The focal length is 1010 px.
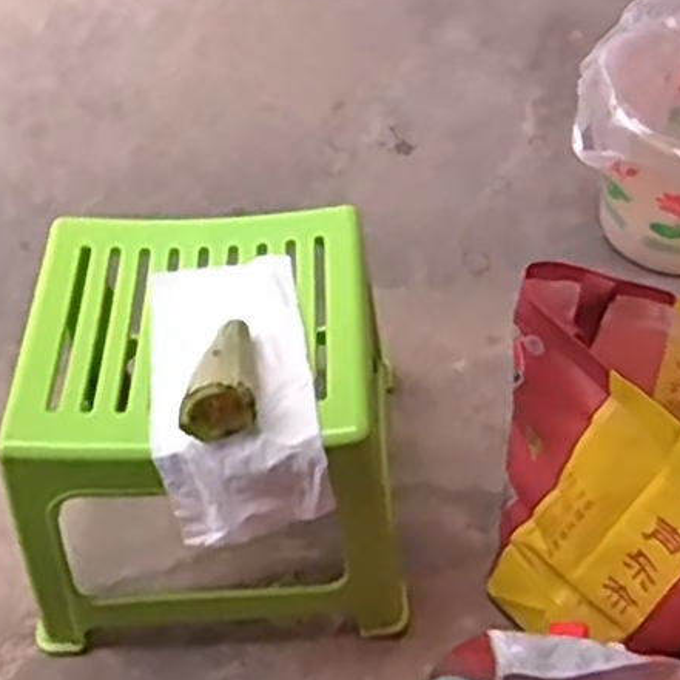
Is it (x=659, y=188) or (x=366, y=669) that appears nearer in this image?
(x=366, y=669)

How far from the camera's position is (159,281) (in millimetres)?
875

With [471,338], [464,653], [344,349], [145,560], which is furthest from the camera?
[471,338]

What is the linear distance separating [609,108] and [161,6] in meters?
0.800

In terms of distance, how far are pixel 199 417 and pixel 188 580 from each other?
0.308 metres

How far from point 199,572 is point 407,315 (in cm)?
37.5

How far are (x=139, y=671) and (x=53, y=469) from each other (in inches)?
10.74

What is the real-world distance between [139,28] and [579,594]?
41.63 inches

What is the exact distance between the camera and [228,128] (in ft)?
4.394

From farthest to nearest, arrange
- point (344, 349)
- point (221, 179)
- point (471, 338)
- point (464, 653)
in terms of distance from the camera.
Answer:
point (221, 179) → point (471, 338) → point (344, 349) → point (464, 653)

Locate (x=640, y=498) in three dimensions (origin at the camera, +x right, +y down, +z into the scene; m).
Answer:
(0.237, 0.123, 0.804)

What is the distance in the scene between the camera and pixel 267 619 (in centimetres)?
98.5

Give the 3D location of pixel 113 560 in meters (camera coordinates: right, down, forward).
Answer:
(-0.219, 0.211, 1.016)

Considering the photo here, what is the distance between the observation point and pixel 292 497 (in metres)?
0.787

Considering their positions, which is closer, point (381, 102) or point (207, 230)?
point (207, 230)

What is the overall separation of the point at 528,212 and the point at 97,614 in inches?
26.24

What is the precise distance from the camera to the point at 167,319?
85.0cm

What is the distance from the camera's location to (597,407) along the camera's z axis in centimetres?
82.0

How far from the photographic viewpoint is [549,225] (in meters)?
1.218

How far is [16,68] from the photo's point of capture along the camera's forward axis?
145.9 cm

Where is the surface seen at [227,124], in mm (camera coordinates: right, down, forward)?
(-152, -293, 1344)

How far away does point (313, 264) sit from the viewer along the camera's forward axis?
2.859ft

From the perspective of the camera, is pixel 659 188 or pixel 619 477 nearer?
pixel 619 477
